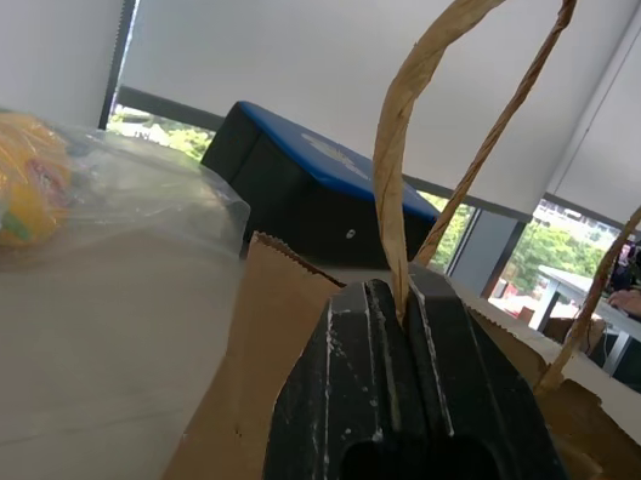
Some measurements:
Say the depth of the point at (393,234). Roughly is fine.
approximately 8cm
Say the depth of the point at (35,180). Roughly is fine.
approximately 37cm
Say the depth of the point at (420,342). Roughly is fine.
approximately 7cm
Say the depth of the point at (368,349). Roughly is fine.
approximately 7cm
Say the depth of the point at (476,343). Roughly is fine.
approximately 7cm
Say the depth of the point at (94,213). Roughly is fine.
approximately 40cm
